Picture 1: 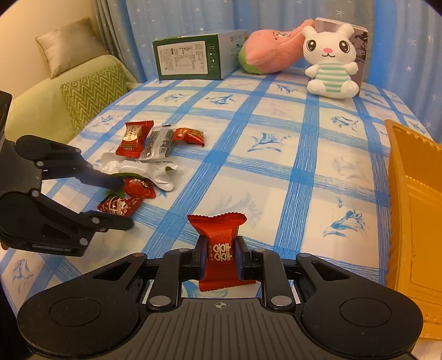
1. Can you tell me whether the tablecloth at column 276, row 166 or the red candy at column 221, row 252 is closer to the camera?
the red candy
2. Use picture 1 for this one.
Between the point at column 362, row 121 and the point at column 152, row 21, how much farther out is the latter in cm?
~53.0 centimetres
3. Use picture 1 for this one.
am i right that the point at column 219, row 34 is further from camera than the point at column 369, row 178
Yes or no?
yes
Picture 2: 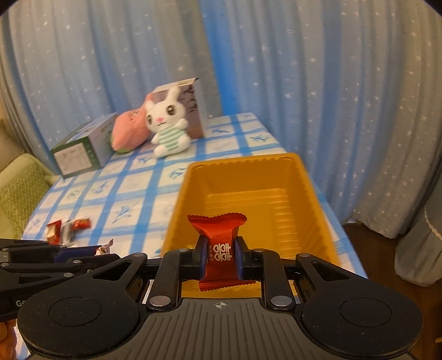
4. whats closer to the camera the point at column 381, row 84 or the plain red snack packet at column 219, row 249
the plain red snack packet at column 219, row 249
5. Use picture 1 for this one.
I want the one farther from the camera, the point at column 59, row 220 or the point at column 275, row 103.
the point at column 275, row 103
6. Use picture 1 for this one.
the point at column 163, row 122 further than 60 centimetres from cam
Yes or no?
no
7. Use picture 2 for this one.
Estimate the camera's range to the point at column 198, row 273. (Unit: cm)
~8.9 centimetres
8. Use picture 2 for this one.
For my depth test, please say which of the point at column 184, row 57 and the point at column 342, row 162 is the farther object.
the point at column 342, row 162
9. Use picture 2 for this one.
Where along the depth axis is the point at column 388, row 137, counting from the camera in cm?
~72.5 centimetres
